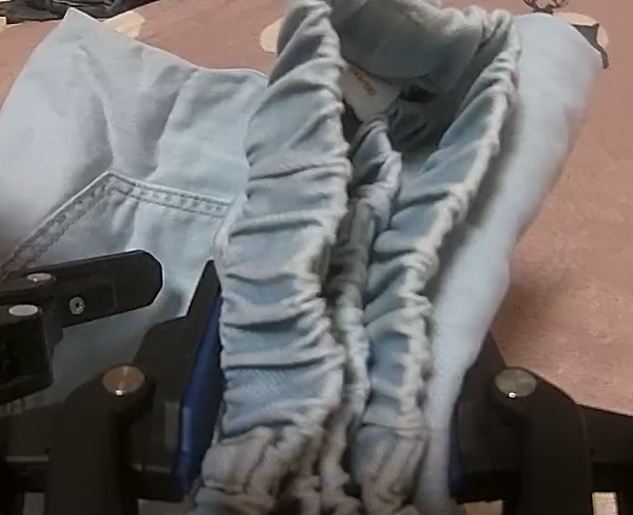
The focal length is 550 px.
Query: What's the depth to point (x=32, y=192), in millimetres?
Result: 162
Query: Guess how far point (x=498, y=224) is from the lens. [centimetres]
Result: 10.5
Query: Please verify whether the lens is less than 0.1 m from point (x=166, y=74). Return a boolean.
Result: False
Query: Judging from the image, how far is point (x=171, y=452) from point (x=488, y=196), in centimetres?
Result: 7.5
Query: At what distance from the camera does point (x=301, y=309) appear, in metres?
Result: 0.090
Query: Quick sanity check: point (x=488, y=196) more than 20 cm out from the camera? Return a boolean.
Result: False
